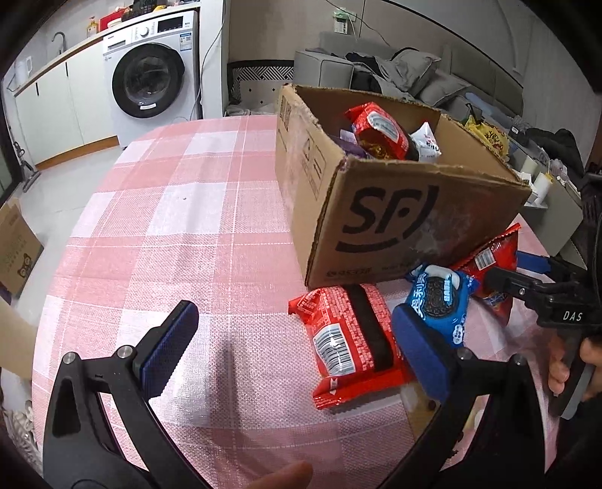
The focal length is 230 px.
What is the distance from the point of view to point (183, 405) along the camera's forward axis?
0.12 m

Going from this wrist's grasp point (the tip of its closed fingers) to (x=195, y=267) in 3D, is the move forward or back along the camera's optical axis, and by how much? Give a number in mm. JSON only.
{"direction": "forward", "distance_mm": 68}

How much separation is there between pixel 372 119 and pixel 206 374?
0.25 m

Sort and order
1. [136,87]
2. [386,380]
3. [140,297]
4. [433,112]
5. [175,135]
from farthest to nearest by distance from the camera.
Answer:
[136,87]
[175,135]
[433,112]
[140,297]
[386,380]

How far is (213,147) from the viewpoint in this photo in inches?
14.47

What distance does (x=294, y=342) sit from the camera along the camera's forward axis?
0.16m

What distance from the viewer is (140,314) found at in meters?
0.16

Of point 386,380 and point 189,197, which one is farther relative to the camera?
point 189,197

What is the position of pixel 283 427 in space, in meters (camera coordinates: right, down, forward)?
(-0.010, 0.127, 0.116)

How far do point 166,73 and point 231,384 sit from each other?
1.77 metres

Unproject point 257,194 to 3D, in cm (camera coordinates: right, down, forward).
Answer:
(-5.0, -5.3, 28.5)

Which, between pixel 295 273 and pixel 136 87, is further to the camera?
pixel 136 87

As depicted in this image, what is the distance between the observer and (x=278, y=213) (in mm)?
263

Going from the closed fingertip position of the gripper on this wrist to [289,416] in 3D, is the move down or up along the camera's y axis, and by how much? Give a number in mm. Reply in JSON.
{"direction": "down", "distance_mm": 86}

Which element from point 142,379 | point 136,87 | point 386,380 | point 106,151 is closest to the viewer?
point 142,379

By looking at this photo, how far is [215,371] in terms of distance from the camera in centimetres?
14.0

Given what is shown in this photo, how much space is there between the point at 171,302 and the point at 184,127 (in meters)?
0.42

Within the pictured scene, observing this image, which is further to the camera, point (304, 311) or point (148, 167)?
point (148, 167)

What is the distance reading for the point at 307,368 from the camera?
0.493ft

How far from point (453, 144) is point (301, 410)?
1.171ft

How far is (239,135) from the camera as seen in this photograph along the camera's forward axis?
40.4 centimetres

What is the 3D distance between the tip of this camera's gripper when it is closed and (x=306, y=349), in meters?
0.06

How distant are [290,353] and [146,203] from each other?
0.25 meters

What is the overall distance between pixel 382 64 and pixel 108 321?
2.38m

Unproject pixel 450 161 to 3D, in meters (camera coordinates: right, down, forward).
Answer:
(0.219, -0.109, 0.268)

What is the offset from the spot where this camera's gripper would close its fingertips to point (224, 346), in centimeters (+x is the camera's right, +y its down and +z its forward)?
(-5.4, 4.7, 2.4)

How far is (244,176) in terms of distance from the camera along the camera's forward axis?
1.015 feet
